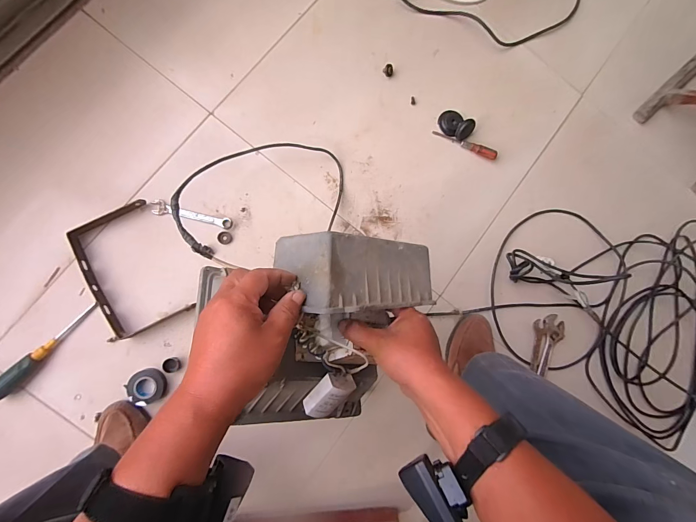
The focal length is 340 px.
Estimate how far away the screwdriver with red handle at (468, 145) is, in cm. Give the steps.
Edges: (432, 131), (497, 157)
Real span across the line of sight: about 15.2 cm
Span in pixels = sqrt((497 - 432)^2 + (157 - 131)^2) = 70 px
Depth = focal length * real span / span in pixels = 340 * 15.2 / 70 = 73.8 cm
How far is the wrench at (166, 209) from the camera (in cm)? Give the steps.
Edges: (148, 205), (232, 222)
Real span across the line of sight: about 16.6 cm
Span in pixels = sqrt((232 - 148)^2 + (222 - 205)^2) = 86 px
Depth = focal length * real span / span in pixels = 340 * 16.6 / 86 = 65.6 cm
